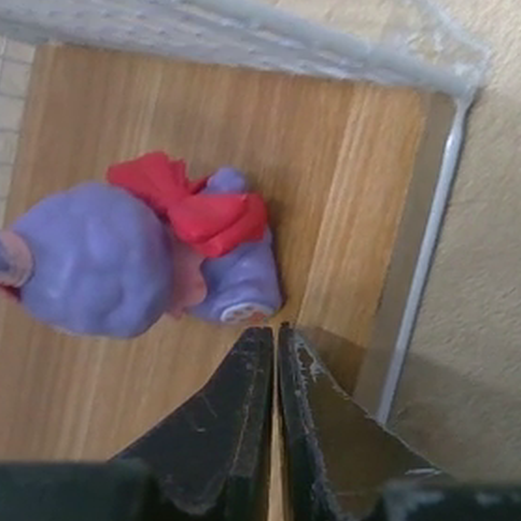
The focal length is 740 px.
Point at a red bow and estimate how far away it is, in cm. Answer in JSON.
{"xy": [215, 223], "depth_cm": 14.5}
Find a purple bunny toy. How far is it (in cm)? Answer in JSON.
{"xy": [148, 243], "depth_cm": 14.1}
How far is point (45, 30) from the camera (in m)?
0.213
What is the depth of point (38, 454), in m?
0.244
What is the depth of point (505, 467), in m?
0.132
